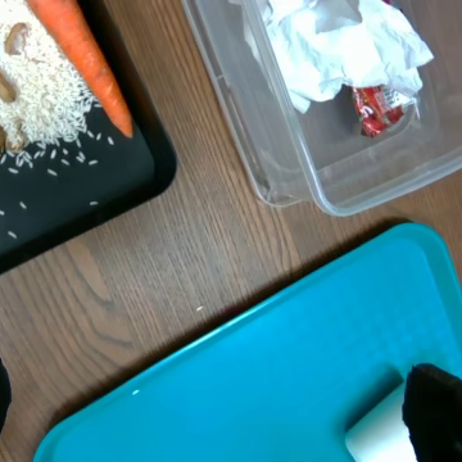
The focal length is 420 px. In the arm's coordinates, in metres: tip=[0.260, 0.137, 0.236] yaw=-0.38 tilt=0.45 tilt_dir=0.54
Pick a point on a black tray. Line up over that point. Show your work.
Black tray: pixel (76, 199)
Going straight down, the gripper lands at: (119, 242)
Gap right in the image ~ -0.033 m
Gap up in the image ~ 0.033 m
Image right, in the arm's axes = (cos(yaw), sin(yaw)) = (cos(-0.38), sin(-0.38)) = (0.929, -0.371)
Image up, in the arm's axes = (-sin(yaw), cos(yaw)) = (0.371, 0.929)
Move = gap right * image right + gap up * image up = -0.033 * (0.929, -0.371) + 0.033 * (0.371, 0.929) = (-0.018, 0.043) m
New position = tip + move = (0.260, 0.137) + (-0.018, 0.043) = (0.242, 0.180) m
Length of the move = sqrt((-0.018)**2 + 0.043**2) = 0.047 m
Lined up before moving (within 0.02 m)? 0.047 >= 0.02, so no
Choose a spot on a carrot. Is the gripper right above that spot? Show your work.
Carrot: pixel (62, 19)
Going straight down, the gripper lands at: (119, 242)
Gap right in the image ~ -0.039 m
Gap up in the image ~ 0.152 m
Image right, in the arm's axes = (cos(yaw), sin(yaw)) = (cos(-0.38), sin(-0.38)) = (0.929, -0.371)
Image up, in the arm's axes = (-sin(yaw), cos(yaw)) = (0.371, 0.929)
Move = gap right * image right + gap up * image up = -0.039 * (0.929, -0.371) + 0.152 * (0.371, 0.929) = (0.020, 0.156) m
New position = tip + move = (0.260, 0.137) + (0.020, 0.156) = (0.280, 0.293) m
Length of the move = sqrt(0.020**2 + 0.156**2) = 0.157 m
Lined up (within 0.02 m)? 0.157 >= 0.02, so no
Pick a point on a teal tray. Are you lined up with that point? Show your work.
Teal tray: pixel (259, 395)
Going straight down, the gripper lands at: (119, 242)
Gap right in the image ~ 0.123 m
Gap up in the image ~ -0.143 m
Image right, in the arm's axes = (cos(yaw), sin(yaw)) = (cos(-0.38), sin(-0.38)) = (0.929, -0.371)
Image up, in the arm's axes = (-sin(yaw), cos(yaw)) = (0.371, 0.929)
Move = gap right * image right + gap up * image up = 0.123 * (0.929, -0.371) + (-0.143) * (0.371, 0.929) = (0.061, -0.178) m
New position = tip + move = (0.260, 0.137) + (0.061, -0.178) = (0.321, -0.041) m
Length of the move = sqrt(0.061**2 + (-0.178)**2) = 0.188 m
Lined up (within 0.02 m)? 0.188 >= 0.02, so no
